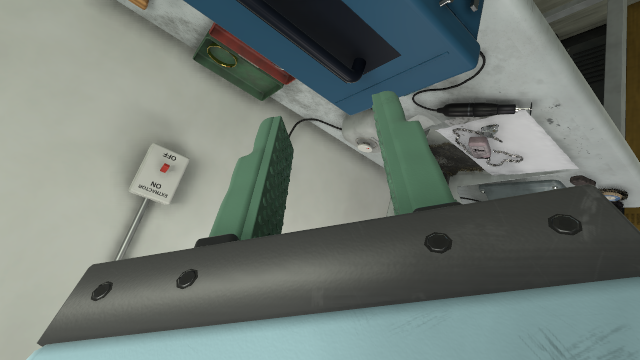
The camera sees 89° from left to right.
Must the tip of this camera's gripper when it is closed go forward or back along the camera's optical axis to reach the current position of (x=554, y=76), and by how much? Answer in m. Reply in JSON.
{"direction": "forward", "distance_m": 0.376}

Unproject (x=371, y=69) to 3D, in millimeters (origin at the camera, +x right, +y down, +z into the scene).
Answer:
(66, -141, 414)

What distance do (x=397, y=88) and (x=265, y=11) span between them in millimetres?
197

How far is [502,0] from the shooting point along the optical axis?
0.435m

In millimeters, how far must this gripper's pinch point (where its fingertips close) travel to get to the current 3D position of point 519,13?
448

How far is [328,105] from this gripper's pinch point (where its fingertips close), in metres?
0.686

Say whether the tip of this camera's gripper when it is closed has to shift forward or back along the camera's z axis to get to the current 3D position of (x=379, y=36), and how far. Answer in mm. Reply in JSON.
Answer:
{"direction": "forward", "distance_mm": 208}

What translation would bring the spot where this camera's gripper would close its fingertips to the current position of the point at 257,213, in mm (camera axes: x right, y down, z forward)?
(-24, 36, -51)

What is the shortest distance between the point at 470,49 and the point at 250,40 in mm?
271

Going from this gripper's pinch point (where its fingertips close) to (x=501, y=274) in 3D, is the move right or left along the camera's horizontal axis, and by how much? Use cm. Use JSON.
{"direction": "right", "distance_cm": 2.4}

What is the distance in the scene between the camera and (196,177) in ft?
2.498

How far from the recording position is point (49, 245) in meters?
0.601

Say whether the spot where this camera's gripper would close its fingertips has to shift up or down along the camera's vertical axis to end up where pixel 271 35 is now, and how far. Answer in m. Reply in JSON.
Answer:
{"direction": "up", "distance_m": 0.157}

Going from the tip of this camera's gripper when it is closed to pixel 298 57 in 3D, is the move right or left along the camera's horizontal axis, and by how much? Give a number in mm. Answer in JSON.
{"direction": "left", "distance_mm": 34}

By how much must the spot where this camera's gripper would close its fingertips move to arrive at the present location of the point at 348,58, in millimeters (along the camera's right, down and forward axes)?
(31, -126, 257)

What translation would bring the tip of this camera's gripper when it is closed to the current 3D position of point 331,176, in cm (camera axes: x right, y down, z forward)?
(3.0, 1.5, 83.7)

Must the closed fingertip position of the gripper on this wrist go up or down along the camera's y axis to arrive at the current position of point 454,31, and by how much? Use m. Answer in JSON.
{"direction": "up", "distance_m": 0.129}

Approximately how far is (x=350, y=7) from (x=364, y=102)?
17.0 cm

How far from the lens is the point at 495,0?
43.7 cm

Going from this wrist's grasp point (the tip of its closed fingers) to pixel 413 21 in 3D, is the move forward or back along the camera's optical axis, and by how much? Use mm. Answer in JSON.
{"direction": "forward", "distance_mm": 178}
